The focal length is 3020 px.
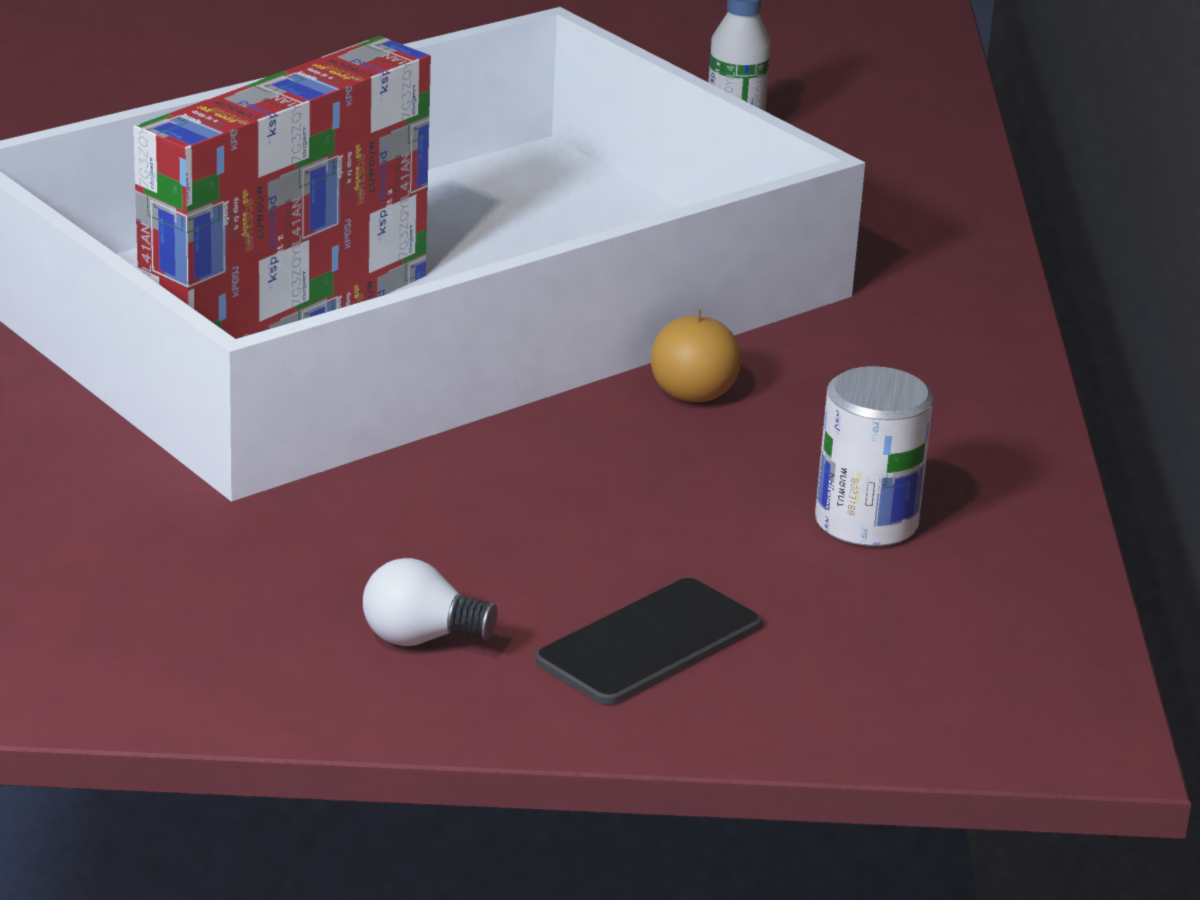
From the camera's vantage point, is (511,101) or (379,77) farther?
(511,101)

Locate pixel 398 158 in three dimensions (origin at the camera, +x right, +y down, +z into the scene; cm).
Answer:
(-15.9, -23.1, 238.5)

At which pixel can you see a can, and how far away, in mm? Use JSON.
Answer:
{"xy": [873, 456], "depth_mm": 2091}

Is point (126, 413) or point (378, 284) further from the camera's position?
point (378, 284)

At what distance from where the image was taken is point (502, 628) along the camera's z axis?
2016 mm

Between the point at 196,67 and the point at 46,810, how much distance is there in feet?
3.117

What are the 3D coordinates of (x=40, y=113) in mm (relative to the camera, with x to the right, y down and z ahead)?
(-505, -304, 2724)

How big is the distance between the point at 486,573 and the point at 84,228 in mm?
567

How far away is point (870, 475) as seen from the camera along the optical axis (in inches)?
82.61

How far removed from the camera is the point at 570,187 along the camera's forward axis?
8.640 ft

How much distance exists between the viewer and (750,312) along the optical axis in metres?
2.409

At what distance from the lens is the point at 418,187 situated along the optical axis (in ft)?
7.931

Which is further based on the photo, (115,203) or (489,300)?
(115,203)

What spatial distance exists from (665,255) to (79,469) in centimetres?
47.9

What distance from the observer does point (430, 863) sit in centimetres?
330.4

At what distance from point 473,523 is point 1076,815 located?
1.614ft

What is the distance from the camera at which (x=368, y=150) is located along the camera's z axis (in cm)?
235.3

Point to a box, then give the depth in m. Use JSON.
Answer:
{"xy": [290, 190], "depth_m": 2.298}

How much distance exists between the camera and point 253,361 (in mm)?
2102
